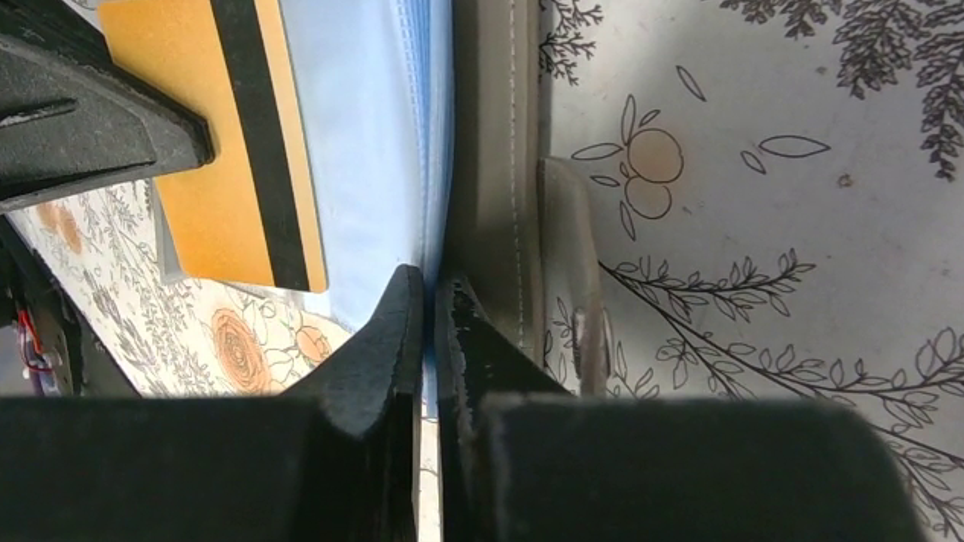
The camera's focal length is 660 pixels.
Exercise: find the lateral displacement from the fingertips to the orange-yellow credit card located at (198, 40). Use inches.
2.4 inches left

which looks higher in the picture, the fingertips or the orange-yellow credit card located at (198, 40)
the orange-yellow credit card located at (198, 40)

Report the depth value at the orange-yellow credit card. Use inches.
roughly 6.6 inches

